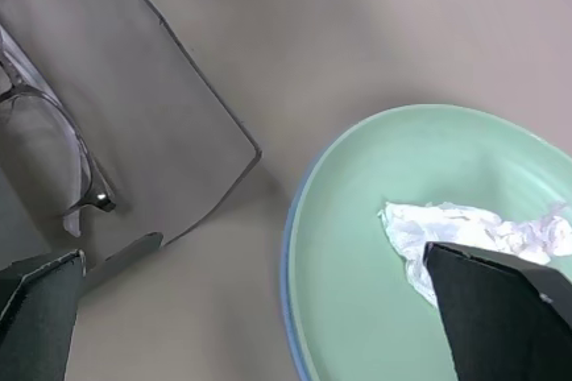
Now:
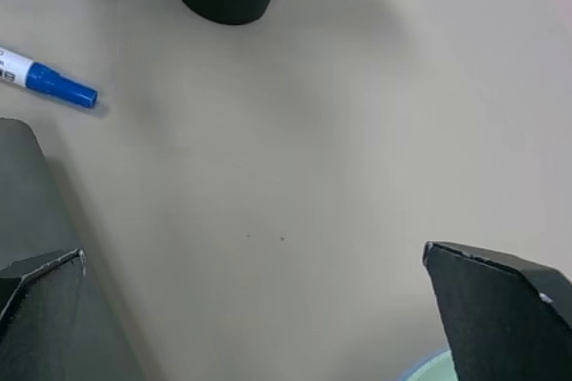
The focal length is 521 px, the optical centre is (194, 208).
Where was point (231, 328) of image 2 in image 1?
[185, 125]
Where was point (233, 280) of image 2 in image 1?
[184, 86]
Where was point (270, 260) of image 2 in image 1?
[215, 68]
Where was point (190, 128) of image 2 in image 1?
out of view
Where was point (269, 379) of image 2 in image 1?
[223, 162]
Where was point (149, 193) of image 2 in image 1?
[97, 17]
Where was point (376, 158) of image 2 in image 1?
out of view
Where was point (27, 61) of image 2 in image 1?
out of view
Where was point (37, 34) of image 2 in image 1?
out of view
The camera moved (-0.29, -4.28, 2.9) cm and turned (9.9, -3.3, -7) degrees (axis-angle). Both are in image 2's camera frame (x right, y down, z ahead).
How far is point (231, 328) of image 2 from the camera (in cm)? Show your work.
In image 1: (185, 125)
Lens distortion: small
Without the rotation = (185, 125) rotated by (-9.9, 3.3, 7) degrees = (220, 217)
Disparity in y = 217 - 328 = -111 px
Pixels from centre = 217 - 208 = 9 px
Depth = (focal length × move down - pixels from centre × move ahead) / disparity = (521 × (-4.28) - 9 × 2.9) / (-111) = (-2229.88 - 26.1) / (-111) = -2255.98 / (-111) = 20.3 cm
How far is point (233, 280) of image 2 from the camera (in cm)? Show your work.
In image 1: (184, 86)
Lens distortion: small
Without the rotation = (184, 86) rotated by (-9.9, 3.3, 7) degrees = (223, 179)
Disparity in y = 179 - 280 = -101 px
Pixels from centre = 179 - 208 = -29 px
Depth = (focal length × move down - pixels from centre × move ahead) / disparity = (521 × (-4.28) - (-29) × 2.9) / (-101) = (-2229.88 - (-84.1)) / (-101) = -2145.78 / (-101) = 21.2 cm
